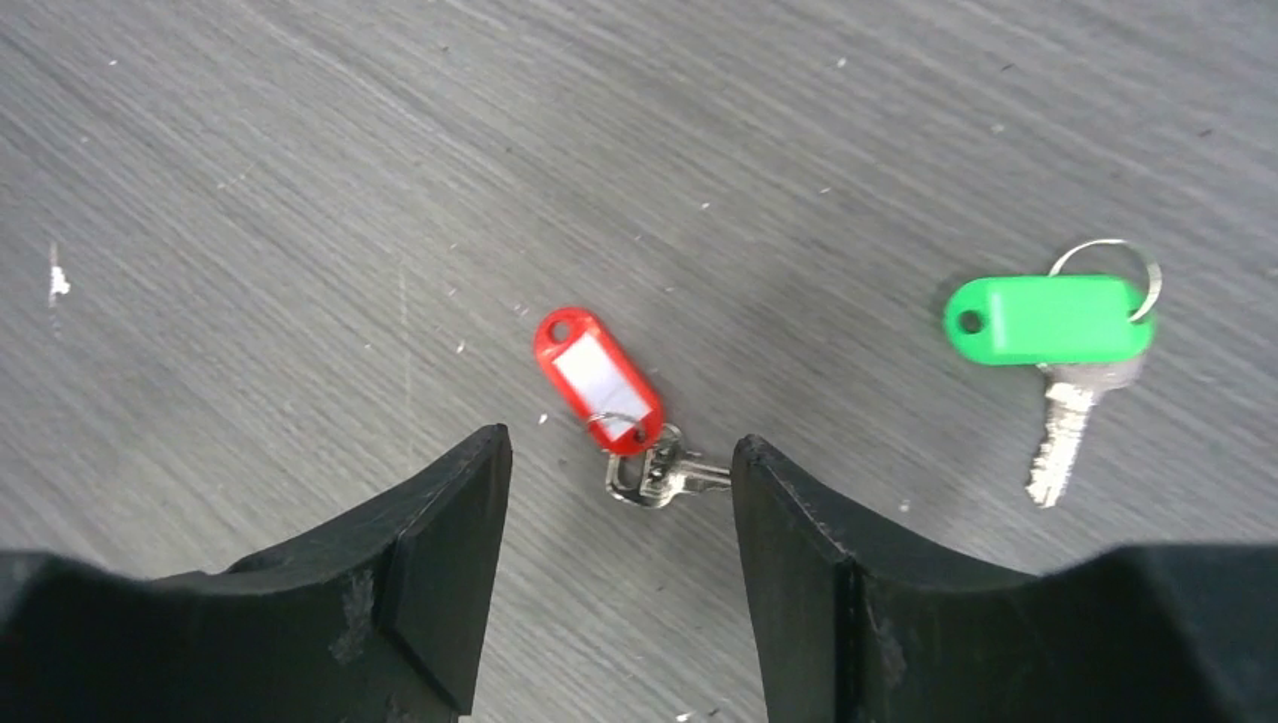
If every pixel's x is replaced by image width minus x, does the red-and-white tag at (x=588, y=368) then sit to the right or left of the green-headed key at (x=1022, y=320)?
Right
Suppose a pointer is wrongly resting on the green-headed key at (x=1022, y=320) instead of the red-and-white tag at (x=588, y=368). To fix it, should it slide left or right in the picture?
Left
